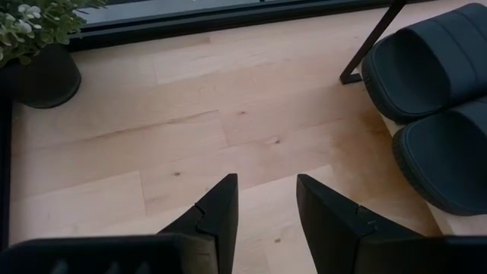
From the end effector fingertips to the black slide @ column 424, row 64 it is 22 cm.
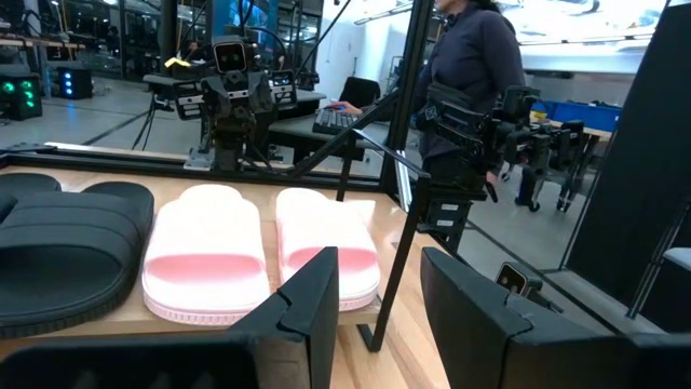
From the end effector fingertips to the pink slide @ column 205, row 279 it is 23 cm.
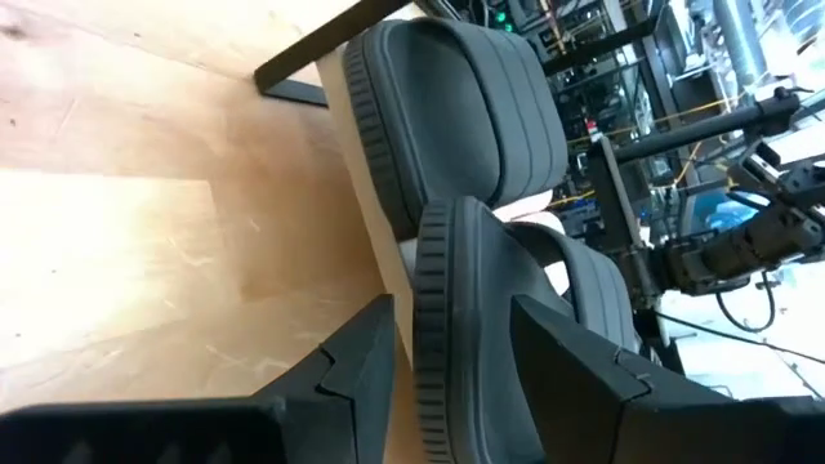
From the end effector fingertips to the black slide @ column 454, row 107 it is 11 cm.
